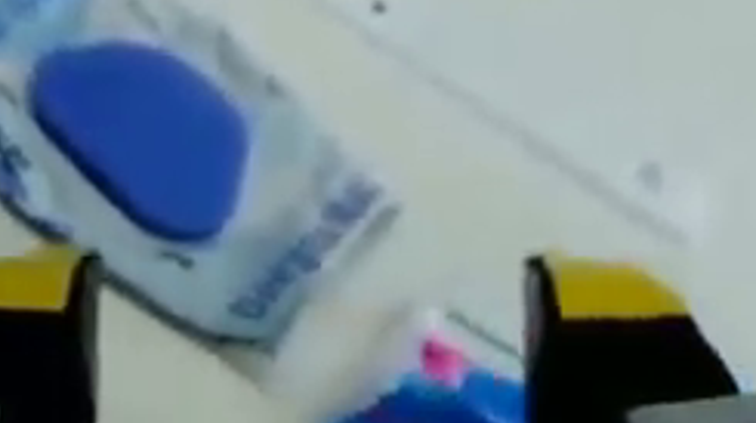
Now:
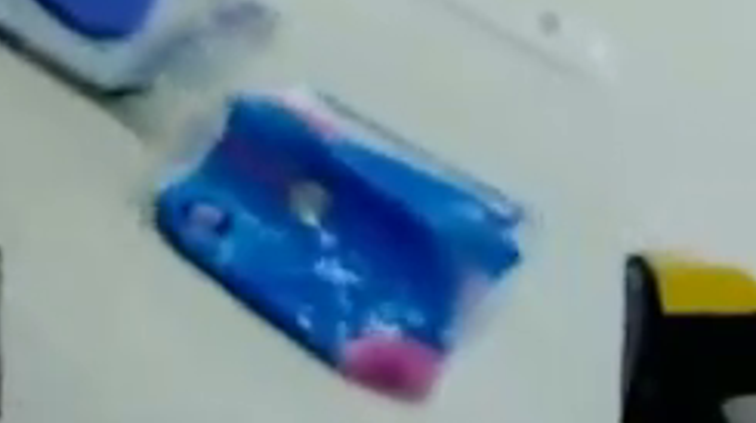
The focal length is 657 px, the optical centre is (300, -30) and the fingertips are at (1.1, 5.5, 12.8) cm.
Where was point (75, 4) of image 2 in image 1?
[141, 193]
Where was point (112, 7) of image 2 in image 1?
[191, 200]
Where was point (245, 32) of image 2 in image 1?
[358, 227]
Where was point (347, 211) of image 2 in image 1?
out of view
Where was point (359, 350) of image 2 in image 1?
out of view
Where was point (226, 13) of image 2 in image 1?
[334, 204]
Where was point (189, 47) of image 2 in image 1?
[301, 263]
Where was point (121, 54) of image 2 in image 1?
[214, 272]
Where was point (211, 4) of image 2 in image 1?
[313, 189]
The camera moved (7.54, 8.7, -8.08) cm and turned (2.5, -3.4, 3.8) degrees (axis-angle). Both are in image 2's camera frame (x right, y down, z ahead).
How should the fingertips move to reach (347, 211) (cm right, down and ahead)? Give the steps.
In image 1: out of view, so can't triangulate
Depth ~ 24.6 cm
Right of the camera ~ 1.8 cm
Down from the camera ~ 9.5 cm
Offset = (right, down, depth) - fingertips = (1.8, 9.5, 24.6) - (1.1, 5.5, 12.8) = (0.7, 4.0, 11.8) cm
Would closing now pinch that exact spot? no
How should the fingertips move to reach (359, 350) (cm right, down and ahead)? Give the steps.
In image 1: out of view, so can't triangulate
Depth ~ 20.7 cm
Right of the camera ~ 2.1 cm
Down from the camera ~ 13.7 cm
Offset = (right, down, depth) - fingertips = (2.1, 13.7, 20.7) - (1.1, 5.5, 12.8) = (1.0, 8.2, 7.9) cm
Would closing now pinch that exact spot? no
